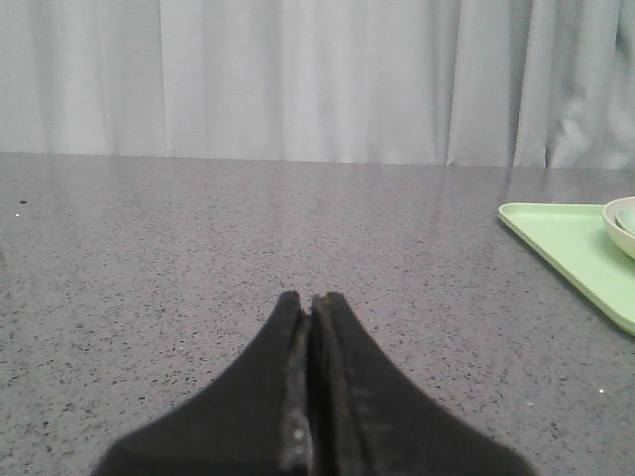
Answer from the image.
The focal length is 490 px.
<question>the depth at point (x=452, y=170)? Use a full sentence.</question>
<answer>Point (x=452, y=170) appears at a camera distance of 0.75 m.</answer>
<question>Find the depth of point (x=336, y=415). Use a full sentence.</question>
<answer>The distance from the camera to point (x=336, y=415) is 0.08 m.</answer>
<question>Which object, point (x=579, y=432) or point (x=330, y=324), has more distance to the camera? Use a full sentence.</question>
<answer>Between point (x=579, y=432) and point (x=330, y=324), the greater distance from the camera belongs to point (x=579, y=432).</answer>
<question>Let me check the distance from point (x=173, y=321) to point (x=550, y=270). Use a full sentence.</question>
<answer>The distance from point (x=173, y=321) to point (x=550, y=270) is 0.30 m.</answer>
